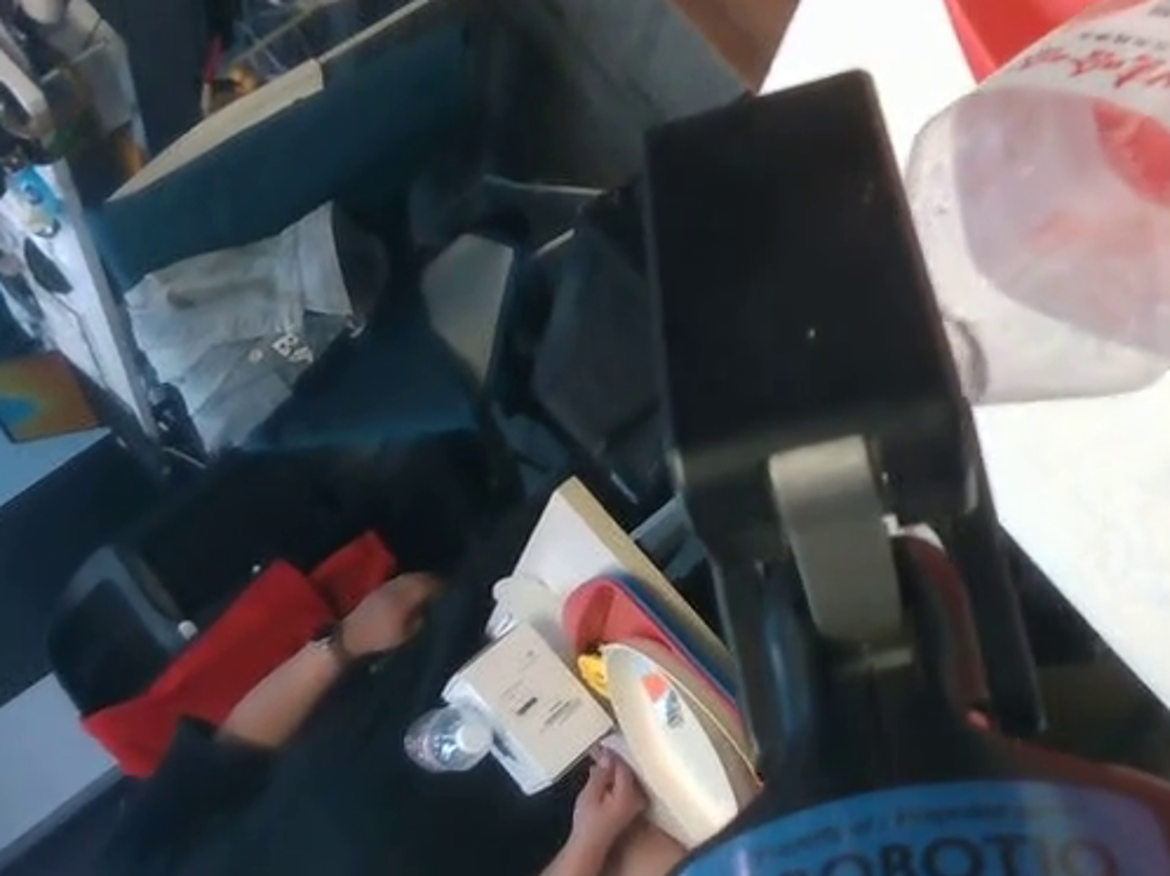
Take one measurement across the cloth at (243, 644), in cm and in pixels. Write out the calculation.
Real span ≈ 53.6 cm
Opposite edges: (114, 752), (374, 536)
Span in the image = √((374 − 114)² + (752 − 536)²) = 338 px
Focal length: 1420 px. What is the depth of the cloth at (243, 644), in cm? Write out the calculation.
Distance from the camera = focal length × real span ÷ span in the image = 1420 × 53.6 ÷ 338 = 225.2 cm
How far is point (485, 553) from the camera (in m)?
1.800
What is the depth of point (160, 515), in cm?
235.7
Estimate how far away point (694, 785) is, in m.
1.412
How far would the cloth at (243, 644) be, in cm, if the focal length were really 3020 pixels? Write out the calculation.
Distance from the camera = focal length × real span ÷ span in the image = 3020 × 53.6 ÷ 338 = 478.9 cm
